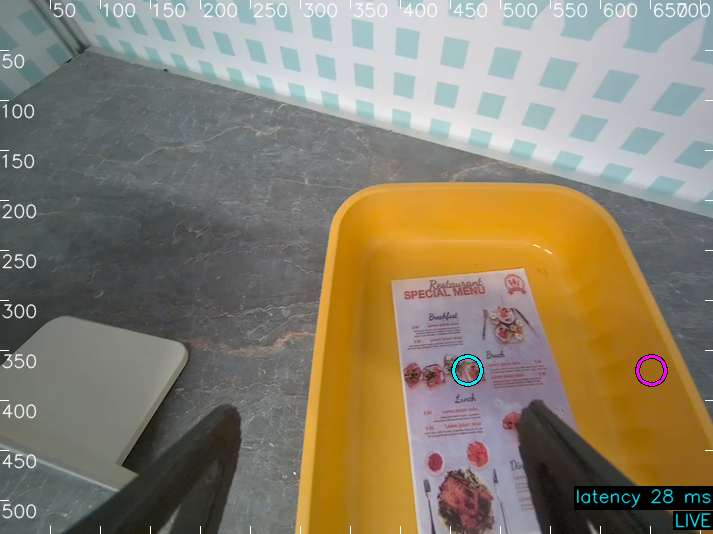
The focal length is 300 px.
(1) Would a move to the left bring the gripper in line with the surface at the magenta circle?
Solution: no
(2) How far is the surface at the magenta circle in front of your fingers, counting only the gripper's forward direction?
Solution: 105 mm
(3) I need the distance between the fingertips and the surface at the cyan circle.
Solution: 197 mm
